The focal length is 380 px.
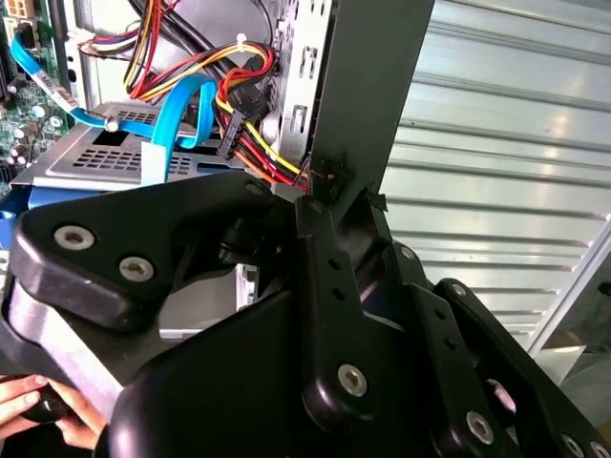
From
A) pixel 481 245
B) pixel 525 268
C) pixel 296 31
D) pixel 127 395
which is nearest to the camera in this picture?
pixel 127 395

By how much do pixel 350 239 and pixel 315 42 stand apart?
7.6 cm

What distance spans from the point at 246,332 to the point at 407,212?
1.141 ft

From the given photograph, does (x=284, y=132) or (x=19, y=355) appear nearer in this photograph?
(x=19, y=355)

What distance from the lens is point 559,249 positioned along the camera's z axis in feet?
1.527

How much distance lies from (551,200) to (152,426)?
0.480 meters

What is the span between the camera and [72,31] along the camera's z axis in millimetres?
254

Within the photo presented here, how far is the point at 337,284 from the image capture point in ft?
0.288

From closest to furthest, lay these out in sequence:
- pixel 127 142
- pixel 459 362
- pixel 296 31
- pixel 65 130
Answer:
1. pixel 459 362
2. pixel 296 31
3. pixel 127 142
4. pixel 65 130

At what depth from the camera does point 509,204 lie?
41.5 centimetres

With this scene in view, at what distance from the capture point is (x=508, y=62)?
0.329m

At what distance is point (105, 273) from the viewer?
0.215 feet

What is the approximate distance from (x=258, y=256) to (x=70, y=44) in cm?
25.0

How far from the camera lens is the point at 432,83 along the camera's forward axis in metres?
0.329

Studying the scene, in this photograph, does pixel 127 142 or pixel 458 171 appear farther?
pixel 458 171

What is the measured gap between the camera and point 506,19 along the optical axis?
0.309m

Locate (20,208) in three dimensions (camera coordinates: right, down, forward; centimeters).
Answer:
(-12.9, -0.8, 17.0)

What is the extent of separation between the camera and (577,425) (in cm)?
8.4

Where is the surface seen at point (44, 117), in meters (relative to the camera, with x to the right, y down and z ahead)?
(-0.190, -0.080, 0.274)

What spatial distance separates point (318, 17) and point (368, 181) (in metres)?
0.070

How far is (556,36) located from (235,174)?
34.8cm

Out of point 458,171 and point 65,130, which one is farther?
point 458,171

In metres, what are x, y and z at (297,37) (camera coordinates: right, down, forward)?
(-0.003, -0.072, 0.142)
